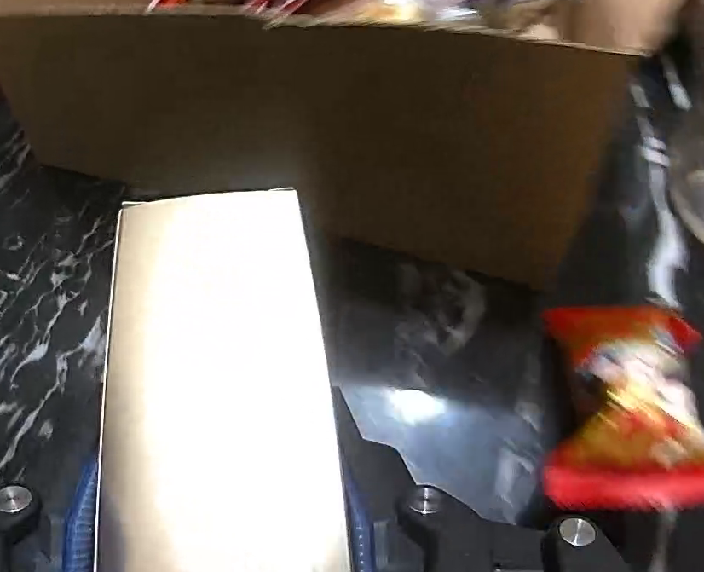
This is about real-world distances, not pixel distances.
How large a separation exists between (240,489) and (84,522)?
0.083 ft

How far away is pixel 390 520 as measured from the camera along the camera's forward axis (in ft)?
0.242

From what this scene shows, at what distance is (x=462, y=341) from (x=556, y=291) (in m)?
0.042

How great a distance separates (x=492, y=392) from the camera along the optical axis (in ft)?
0.501

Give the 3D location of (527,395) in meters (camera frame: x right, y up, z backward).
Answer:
(0.054, -0.033, -0.152)

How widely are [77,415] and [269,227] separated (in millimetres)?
90

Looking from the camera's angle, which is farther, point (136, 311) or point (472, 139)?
point (472, 139)

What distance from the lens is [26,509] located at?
0.197 feet

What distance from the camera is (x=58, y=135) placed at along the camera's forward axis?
19.5cm

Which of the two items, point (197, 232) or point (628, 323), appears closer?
point (197, 232)

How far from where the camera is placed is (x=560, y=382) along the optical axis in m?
0.154

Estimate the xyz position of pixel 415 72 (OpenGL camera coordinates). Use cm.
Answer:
(1.8, 5.1, -12.1)

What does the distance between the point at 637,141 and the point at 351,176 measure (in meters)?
0.164

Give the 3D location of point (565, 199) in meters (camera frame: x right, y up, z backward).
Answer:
(0.064, 0.024, -0.144)

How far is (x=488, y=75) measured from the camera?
11.7 centimetres

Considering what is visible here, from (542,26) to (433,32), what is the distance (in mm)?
138

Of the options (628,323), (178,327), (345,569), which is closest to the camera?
(345,569)

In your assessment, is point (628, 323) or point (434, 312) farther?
point (434, 312)

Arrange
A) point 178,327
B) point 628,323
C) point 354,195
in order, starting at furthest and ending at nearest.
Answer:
point 354,195, point 628,323, point 178,327

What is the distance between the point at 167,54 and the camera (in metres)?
0.137

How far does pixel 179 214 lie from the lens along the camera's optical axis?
0.113 m

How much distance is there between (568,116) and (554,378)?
0.255ft

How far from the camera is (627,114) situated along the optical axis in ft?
0.789
